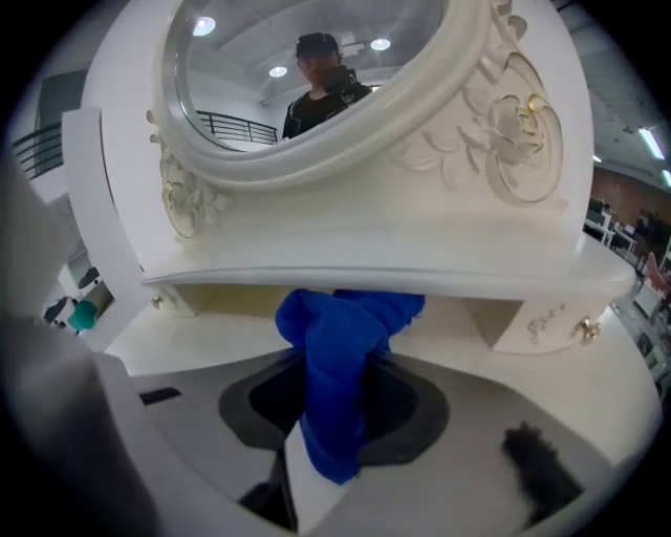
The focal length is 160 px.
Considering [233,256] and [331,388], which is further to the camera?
[233,256]

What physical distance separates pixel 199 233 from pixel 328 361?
13.07 inches

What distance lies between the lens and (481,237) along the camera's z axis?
132 mm

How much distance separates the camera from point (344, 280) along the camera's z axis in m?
0.082

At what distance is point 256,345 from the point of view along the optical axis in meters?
0.152

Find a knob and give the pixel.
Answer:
(589, 330)

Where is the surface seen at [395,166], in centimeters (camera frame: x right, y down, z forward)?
(5.9, -10.4, 13.6)

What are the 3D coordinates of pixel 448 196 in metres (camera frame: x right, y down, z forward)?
(0.116, -0.077, 0.137)

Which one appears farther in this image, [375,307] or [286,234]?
[286,234]

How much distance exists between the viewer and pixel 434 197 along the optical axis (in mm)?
142

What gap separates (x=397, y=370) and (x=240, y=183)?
0.797 ft

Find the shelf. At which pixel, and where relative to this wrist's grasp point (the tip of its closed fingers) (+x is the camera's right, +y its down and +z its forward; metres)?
[398, 276], offset (0.037, -0.050, -0.033)

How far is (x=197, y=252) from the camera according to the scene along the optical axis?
27.4cm

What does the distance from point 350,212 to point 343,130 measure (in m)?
0.084

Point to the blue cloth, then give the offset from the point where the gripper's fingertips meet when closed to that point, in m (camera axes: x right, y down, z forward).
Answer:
(339, 361), offset (0.008, -0.003, -0.027)

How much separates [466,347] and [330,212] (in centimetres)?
19.5

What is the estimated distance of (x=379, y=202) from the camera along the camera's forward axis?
160mm

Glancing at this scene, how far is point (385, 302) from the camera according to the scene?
0.100m

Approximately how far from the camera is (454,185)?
0.129 metres
